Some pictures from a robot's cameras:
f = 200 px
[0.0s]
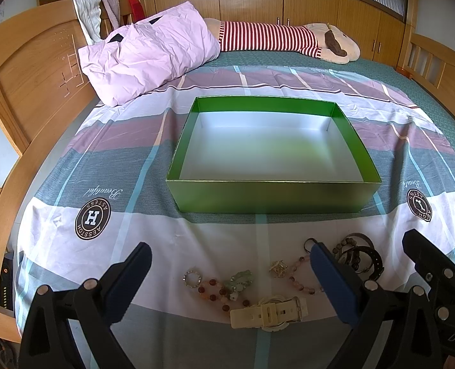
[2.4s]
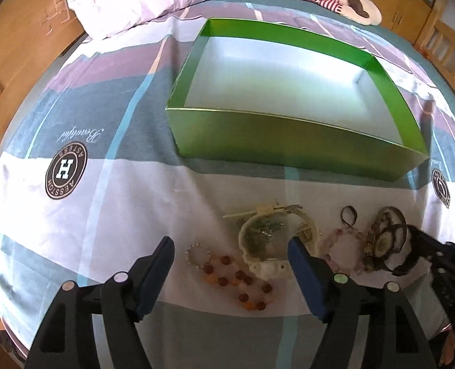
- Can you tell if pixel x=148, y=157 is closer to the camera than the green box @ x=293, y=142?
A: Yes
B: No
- B
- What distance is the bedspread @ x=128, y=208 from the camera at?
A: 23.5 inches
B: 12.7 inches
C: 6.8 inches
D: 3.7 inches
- C
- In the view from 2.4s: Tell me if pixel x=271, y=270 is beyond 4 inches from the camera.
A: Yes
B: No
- A
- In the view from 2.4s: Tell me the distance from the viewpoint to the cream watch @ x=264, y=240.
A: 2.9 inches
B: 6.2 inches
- B
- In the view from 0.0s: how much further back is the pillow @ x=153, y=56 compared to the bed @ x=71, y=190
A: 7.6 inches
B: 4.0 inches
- A
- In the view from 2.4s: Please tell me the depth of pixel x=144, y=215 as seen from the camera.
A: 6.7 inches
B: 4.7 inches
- A
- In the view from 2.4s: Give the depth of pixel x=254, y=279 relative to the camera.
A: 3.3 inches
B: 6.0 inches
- B
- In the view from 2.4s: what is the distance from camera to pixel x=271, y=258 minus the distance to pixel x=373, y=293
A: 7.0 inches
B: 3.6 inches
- B
